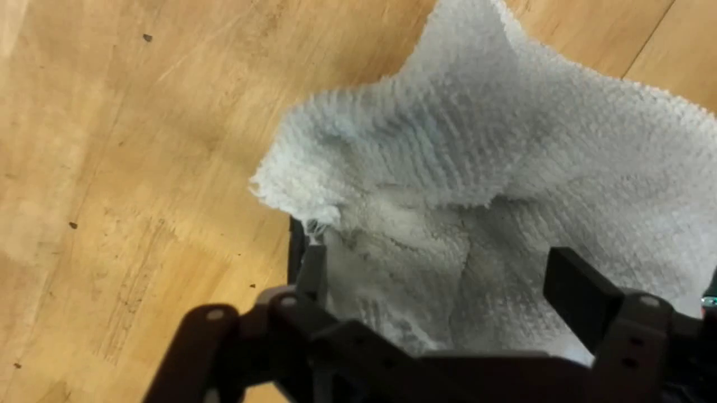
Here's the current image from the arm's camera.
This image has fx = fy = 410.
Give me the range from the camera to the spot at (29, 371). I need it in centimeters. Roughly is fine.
The spot at (29, 371) sits 35 centimeters from the camera.
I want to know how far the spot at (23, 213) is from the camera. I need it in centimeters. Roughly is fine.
From the lens, the spot at (23, 213) is about 31 centimeters away.
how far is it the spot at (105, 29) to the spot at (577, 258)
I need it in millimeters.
The straight-line distance between the spot at (105, 29) and the spot at (577, 258) is 319 millimeters.
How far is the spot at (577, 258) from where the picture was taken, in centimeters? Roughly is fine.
Measured from the camera, the spot at (577, 258) is 14 centimeters away.
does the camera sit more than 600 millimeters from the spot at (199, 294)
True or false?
false
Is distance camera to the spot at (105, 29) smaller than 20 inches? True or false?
true
